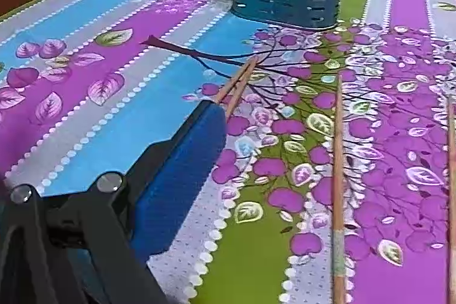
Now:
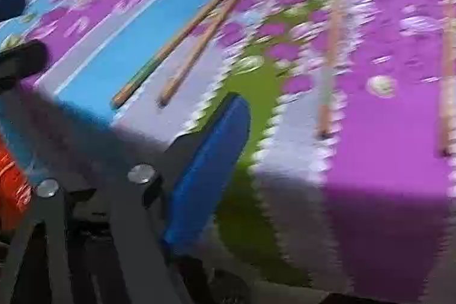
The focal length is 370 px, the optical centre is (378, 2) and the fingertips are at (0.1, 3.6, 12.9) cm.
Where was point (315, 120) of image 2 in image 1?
[328, 289]
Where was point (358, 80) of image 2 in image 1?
[367, 244]
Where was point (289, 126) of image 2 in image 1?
[302, 293]
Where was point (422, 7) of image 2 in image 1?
[424, 154]
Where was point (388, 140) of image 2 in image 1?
out of view
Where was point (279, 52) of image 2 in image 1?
[281, 200]
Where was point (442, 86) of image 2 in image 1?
[451, 255]
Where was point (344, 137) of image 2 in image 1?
out of view
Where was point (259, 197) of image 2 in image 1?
out of view
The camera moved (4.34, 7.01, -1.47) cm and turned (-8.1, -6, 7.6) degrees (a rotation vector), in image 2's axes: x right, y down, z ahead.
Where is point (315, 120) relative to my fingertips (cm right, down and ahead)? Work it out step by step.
Match in image 1: (328, 289)
Lens distortion: too large to triangulate
Depth ≈ 19.2 cm
Right of the camera ≈ -3.4 cm
Down from the camera ≈ 6.5 cm
Offset = (right, down, depth) − fingertips = (-3.4, 6.5, 19.2) − (0.1, 3.6, 12.9) = (-3.5, 2.9, 6.3) cm
Between the fingers? no
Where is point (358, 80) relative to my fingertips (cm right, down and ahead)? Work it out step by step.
Match in image 1: (367, 244)
Lens distortion: too large to triangulate
Depth ≈ 22.2 cm
Right of the camera = (x − centre x) × depth / focal length = (358 − 378) × 22.2 / 370 = -1.2 cm
Down from the camera = (y − centre y) × depth / focal length = (80 − 2) × 22.2 / 370 = 4.7 cm
Offset = (right, down, depth) − fingertips = (-1.2, 4.7, 22.2) − (0.1, 3.6, 12.9) = (-1.3, 1.1, 9.3) cm
Between the fingers? no
